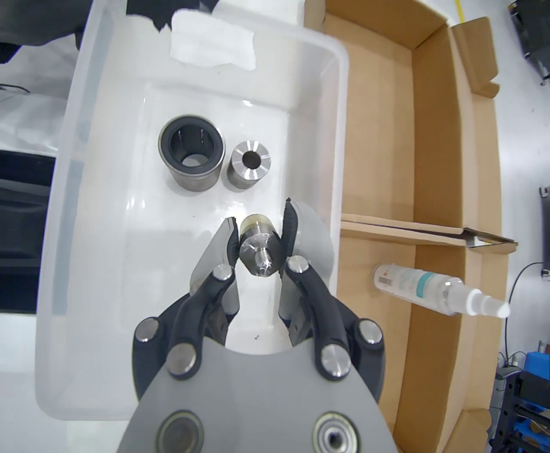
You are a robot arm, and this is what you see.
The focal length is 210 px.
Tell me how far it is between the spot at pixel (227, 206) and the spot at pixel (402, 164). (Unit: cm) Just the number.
27.4
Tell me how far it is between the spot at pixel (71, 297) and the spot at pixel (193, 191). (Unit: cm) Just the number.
16.0
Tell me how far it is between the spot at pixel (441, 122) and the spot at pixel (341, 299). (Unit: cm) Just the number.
29.4
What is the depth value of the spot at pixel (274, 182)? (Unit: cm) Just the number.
25.6
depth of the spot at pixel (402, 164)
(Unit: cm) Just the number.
31.0
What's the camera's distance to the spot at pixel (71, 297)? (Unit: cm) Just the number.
19.0
